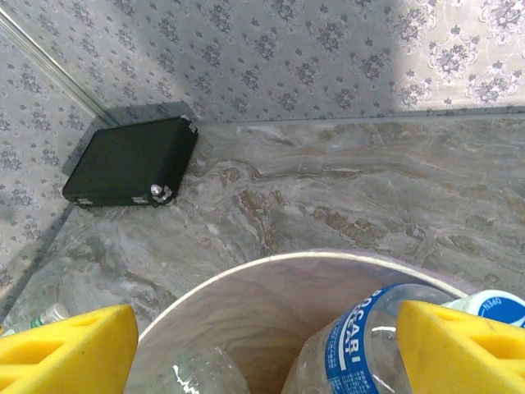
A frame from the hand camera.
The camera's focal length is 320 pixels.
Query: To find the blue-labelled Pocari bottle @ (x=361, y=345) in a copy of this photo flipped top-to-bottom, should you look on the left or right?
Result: right
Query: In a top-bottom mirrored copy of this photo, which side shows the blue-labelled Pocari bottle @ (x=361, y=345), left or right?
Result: right
